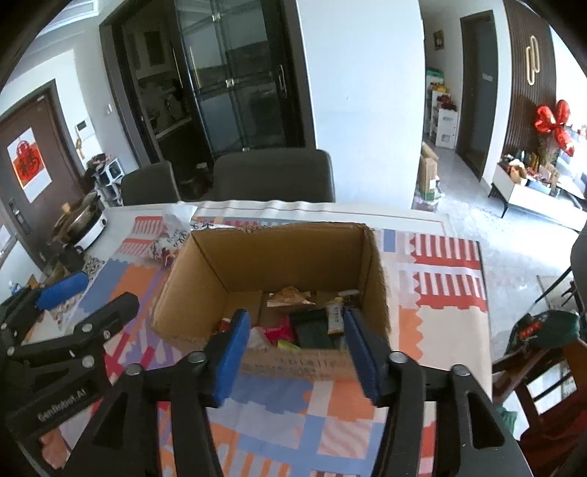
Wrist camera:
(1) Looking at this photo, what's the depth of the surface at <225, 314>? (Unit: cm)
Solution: 35.5cm
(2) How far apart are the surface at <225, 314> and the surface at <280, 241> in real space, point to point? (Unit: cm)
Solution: 17.2cm
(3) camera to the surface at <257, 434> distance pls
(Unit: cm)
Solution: 22.3cm
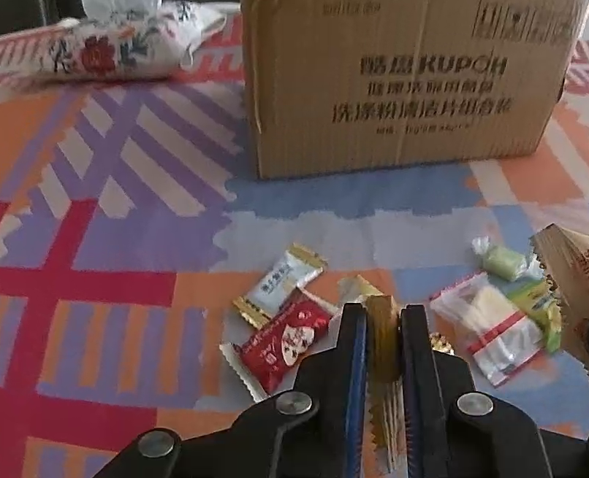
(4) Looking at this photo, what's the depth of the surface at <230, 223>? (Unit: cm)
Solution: 28.9cm
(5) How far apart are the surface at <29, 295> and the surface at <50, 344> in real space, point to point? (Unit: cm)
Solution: 4.3cm
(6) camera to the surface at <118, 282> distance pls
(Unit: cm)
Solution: 25.8cm
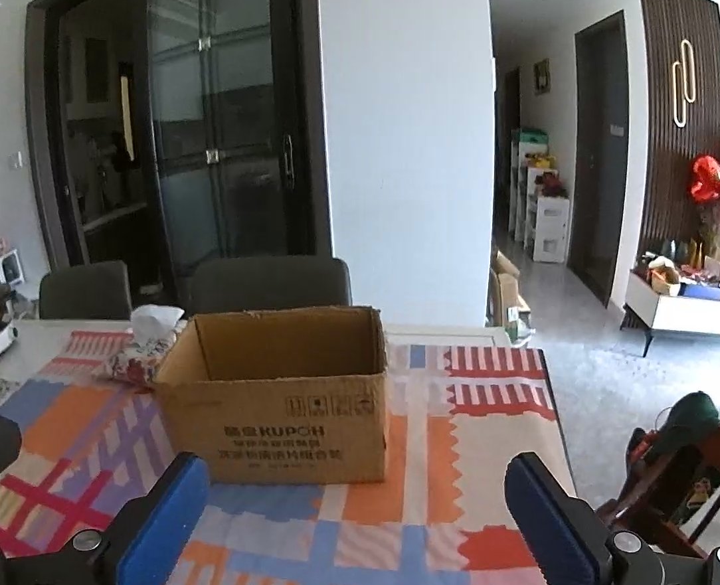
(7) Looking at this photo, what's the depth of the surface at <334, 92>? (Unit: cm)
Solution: 132.8cm
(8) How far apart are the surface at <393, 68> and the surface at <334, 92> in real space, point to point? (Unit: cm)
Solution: 22.4cm
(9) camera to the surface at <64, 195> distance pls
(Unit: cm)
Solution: 174.3cm
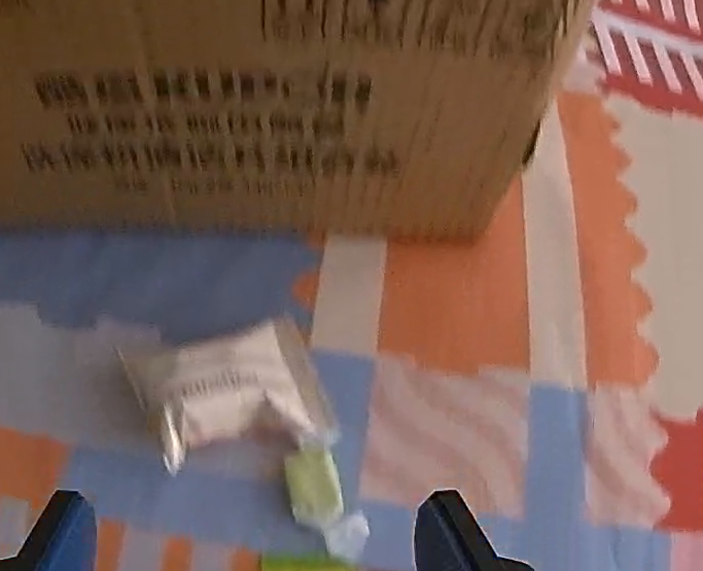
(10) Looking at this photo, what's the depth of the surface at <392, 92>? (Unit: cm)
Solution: 18.5cm
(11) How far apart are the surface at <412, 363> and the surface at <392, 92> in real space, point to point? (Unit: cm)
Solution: 10.3cm
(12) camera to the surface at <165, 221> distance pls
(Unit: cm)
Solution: 24.5cm
